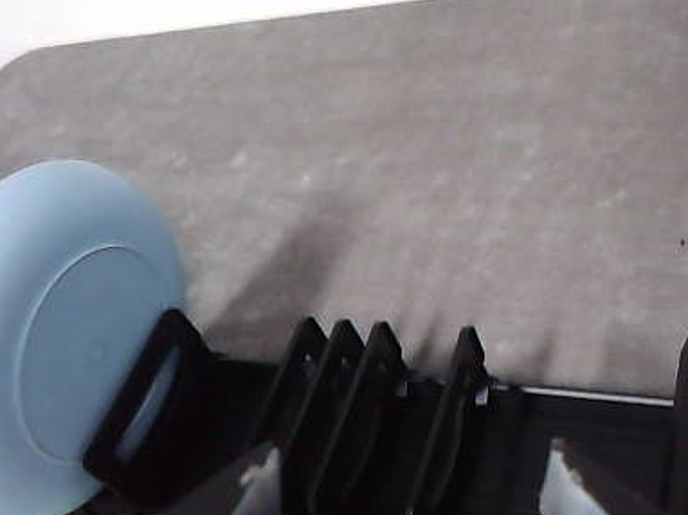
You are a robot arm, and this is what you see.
The straight-line distance between the gripper tips and the blue plate at [45, 287] is 0.31 metres.
